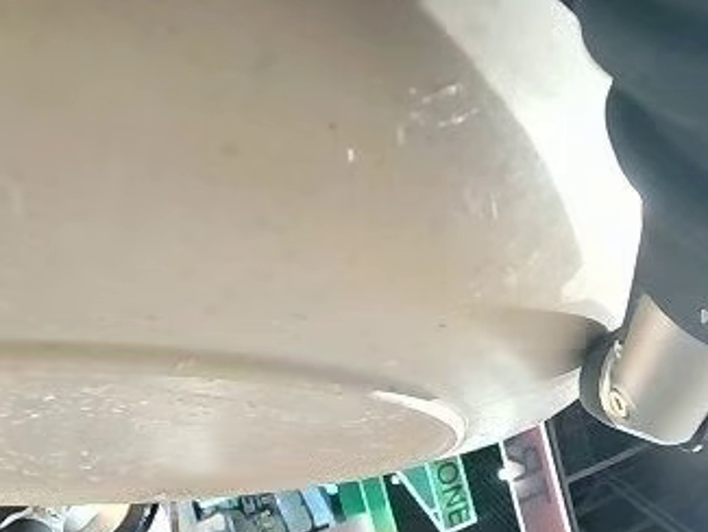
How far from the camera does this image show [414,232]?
0.10 meters

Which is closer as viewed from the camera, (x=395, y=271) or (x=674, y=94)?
(x=674, y=94)

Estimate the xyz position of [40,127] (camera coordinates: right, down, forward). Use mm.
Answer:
(-32, -14, 79)

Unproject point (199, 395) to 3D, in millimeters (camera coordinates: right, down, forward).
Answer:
(-24, 21, 111)

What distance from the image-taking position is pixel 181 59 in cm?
8.0

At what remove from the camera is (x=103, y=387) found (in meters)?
0.11

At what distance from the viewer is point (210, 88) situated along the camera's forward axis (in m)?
0.08

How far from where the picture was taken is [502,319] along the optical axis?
11.1cm

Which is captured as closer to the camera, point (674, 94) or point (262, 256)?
point (674, 94)

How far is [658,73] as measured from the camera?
0.07m

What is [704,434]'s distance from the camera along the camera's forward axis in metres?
0.12

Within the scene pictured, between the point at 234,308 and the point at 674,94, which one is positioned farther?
the point at 234,308

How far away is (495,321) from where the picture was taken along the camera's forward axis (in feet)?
0.36

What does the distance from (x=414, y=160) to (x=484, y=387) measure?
0.05m

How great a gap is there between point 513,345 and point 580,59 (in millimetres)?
50

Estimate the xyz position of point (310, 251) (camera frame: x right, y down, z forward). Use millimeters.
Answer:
(-5, -2, 92)

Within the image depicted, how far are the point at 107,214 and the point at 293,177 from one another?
0.070 ft

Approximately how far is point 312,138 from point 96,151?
0.077 feet

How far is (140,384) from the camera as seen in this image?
0.10 meters

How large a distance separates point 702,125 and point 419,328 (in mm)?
53
